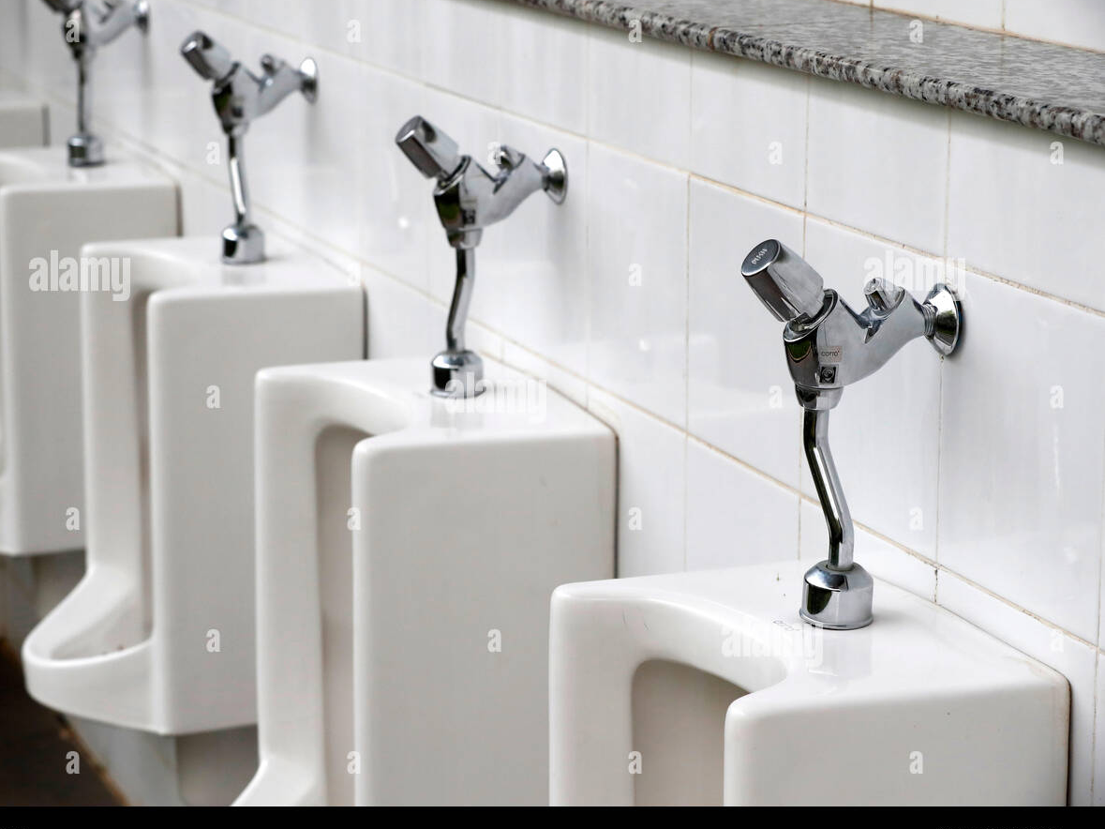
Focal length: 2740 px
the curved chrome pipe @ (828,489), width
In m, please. 0.02 meters
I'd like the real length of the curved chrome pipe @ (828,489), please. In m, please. 0.11 meters
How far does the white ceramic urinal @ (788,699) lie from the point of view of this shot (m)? 1.78 meters
